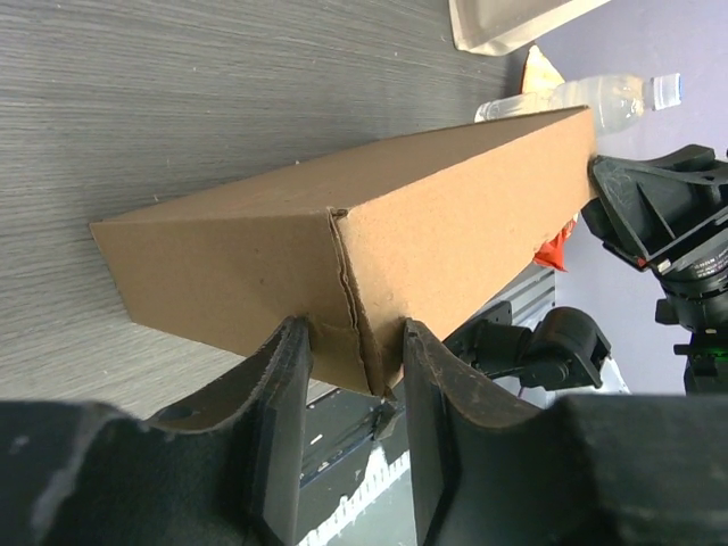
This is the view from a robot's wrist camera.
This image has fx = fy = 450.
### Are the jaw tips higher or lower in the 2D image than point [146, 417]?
higher

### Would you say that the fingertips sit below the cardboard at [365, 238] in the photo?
yep

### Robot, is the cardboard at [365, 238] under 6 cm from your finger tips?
yep

